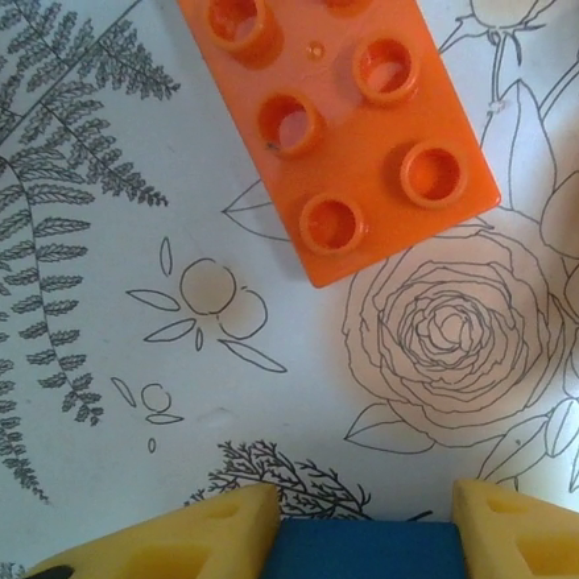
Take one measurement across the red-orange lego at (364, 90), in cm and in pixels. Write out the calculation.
Real size: about 3.1 cm
Edges: (247, 146), (439, 55)
Apparent size = sqrt((439 - 247)^2 + (146 - 55)^2) = 212 px
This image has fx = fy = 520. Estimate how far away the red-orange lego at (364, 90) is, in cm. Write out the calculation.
Distance = focal length * real size / apparent size = 520 * 3.1 / 212 = 7.6 cm
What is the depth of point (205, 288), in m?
0.09
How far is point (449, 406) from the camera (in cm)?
9.1
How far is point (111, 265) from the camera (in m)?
0.10
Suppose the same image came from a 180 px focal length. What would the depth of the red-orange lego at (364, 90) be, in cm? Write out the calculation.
Distance = focal length * real size / apparent size = 180 * 3.1 / 212 = 2.6 cm
